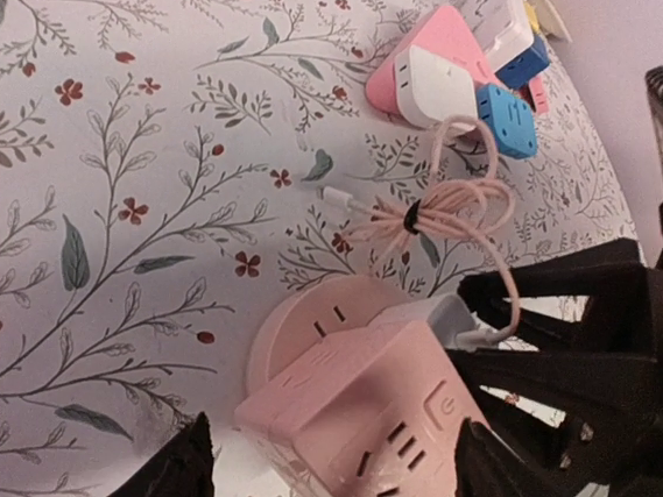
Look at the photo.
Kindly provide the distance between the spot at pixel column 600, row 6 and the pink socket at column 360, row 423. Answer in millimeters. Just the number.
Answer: 799
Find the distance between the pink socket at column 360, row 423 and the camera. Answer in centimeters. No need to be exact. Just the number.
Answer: 10
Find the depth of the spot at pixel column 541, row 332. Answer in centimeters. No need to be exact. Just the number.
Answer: 16
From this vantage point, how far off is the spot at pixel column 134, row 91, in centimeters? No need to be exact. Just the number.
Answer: 19
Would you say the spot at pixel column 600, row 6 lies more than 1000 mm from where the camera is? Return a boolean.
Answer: false
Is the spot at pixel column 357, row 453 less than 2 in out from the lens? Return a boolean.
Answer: false
